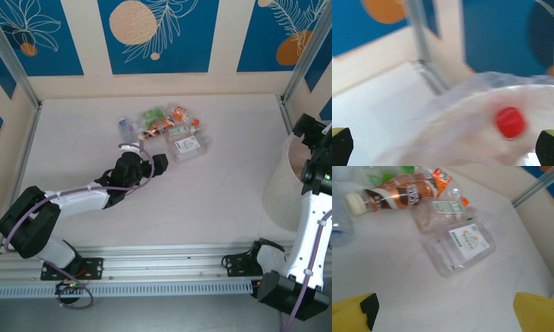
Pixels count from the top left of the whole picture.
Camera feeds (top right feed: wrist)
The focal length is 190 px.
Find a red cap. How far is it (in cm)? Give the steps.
Location: (510, 122)
Endpoints: (503, 109), (517, 136)
Apparent size = sqrt((517 - 503)^2 + (136 - 109)^2) = 30 px
True size ≈ 3.0 cm
Distance from the camera = focal length * true size / apparent size = 190 * 3.0 / 30 = 19.0 cm
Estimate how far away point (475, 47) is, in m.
0.38
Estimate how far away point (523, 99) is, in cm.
19.2
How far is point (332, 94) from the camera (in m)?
0.61
